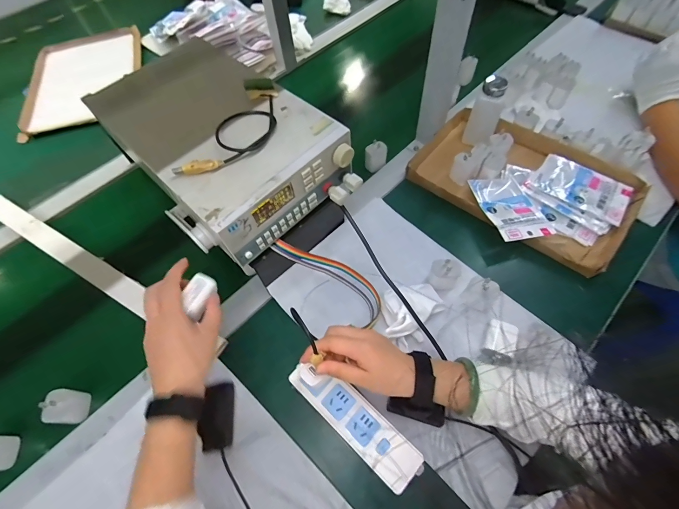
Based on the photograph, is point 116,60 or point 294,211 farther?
point 116,60

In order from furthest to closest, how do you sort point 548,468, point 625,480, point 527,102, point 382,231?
1. point 527,102
2. point 382,231
3. point 548,468
4. point 625,480

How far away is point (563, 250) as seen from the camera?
52.8cm

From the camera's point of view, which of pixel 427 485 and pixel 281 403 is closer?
pixel 427 485

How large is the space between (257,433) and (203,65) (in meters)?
0.554

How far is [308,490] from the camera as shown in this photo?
1.343 feet

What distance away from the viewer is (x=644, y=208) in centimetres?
55.7

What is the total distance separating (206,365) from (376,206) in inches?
15.17

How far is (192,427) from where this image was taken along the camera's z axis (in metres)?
0.327

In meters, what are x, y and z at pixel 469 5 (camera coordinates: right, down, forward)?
(0.184, -0.351, 0.470)

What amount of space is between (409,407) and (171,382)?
266 mm

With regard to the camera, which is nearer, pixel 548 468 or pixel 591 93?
pixel 548 468

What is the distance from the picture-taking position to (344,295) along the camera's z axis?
0.517 meters

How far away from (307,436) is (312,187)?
331mm

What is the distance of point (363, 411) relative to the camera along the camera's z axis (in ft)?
1.402

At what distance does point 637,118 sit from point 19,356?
1247 mm

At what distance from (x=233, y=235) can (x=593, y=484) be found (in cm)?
48.9

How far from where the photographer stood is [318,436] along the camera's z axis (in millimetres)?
444

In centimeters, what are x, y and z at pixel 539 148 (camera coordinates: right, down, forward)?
(38.7, -20.6, 64.6)

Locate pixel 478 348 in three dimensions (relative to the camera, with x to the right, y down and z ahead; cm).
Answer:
(20.2, 13.7, 48.5)

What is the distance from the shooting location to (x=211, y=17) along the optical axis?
0.924 meters

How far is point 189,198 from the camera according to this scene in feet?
1.281

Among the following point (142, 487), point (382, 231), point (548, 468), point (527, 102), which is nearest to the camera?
point (142, 487)
